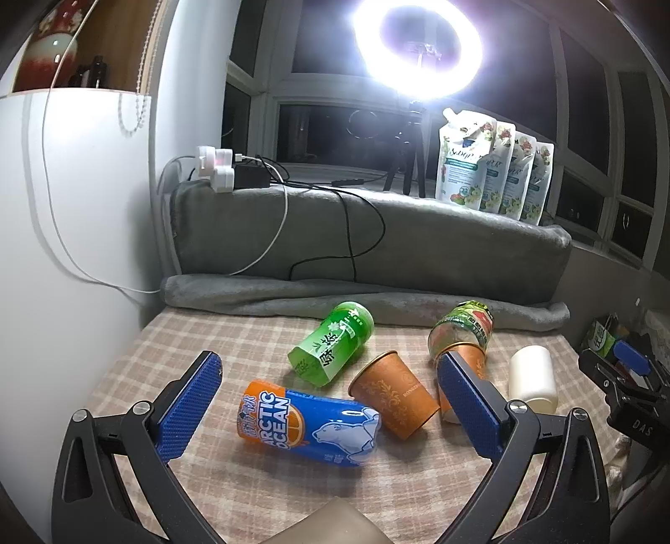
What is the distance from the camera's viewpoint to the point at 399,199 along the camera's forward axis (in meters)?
0.386

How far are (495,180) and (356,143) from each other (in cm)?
72.9

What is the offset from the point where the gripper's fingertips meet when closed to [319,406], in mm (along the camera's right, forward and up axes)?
(-9, 69, -74)

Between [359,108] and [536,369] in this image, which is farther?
[359,108]

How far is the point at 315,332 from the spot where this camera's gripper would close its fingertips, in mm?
172

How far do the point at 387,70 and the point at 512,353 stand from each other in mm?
548

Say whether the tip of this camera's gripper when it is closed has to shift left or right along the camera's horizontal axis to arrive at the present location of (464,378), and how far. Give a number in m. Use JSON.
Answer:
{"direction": "right", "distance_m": 0.051}

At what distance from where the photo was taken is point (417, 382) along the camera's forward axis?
236mm

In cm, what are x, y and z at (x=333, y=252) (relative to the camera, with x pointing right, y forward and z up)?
(0.5, 40.7, 4.0)

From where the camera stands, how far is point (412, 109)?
0.399 metres

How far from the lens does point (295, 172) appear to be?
1.079 m

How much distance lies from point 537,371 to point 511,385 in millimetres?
41

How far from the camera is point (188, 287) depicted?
1.252 ft

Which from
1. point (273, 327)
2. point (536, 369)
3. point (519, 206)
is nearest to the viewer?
point (536, 369)

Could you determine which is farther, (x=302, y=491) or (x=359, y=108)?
(x=359, y=108)

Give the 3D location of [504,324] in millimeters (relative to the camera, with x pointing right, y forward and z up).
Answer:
(325, 397, -87)

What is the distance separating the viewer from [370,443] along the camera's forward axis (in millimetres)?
176

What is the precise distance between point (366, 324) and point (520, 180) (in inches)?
19.11

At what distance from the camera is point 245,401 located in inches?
7.63

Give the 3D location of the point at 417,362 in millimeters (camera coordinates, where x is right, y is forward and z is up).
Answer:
(124, 336, -118)

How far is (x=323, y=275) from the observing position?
0.426 m

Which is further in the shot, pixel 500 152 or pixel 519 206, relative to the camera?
pixel 519 206

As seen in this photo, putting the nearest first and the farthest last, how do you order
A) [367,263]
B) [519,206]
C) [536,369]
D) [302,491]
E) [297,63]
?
[302,491]
[536,369]
[367,263]
[519,206]
[297,63]

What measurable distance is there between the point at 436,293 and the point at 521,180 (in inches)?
13.63

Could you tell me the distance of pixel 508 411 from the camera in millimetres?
60

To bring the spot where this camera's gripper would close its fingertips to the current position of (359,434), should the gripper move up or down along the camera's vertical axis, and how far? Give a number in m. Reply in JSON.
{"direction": "down", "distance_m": 0.091}

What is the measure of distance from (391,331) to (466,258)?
0.182 m
